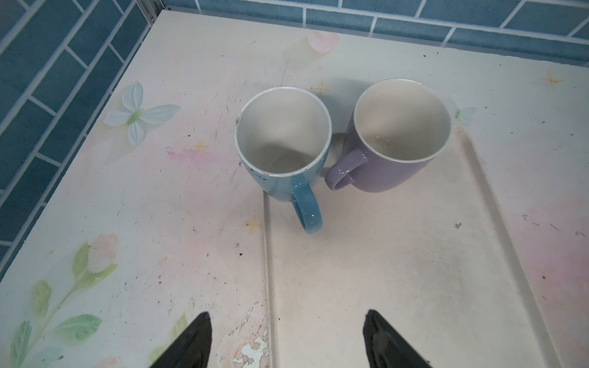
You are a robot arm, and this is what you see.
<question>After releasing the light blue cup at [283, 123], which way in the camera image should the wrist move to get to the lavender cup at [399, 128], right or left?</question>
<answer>right</answer>
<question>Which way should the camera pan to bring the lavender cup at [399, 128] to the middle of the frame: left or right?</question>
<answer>right</answer>
